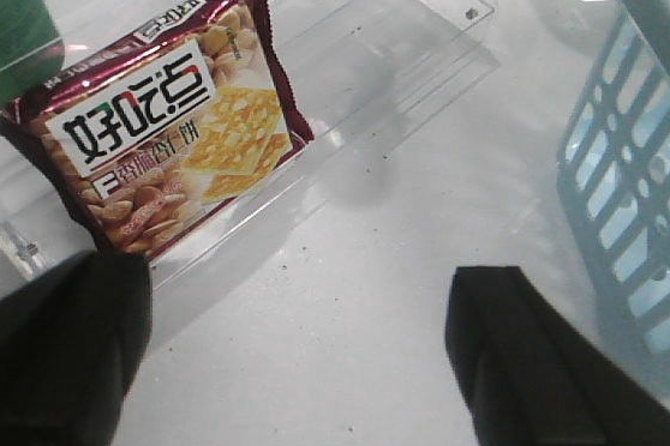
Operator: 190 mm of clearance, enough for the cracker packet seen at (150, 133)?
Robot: Yes
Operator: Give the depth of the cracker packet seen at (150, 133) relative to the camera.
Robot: It's about 295 mm away.
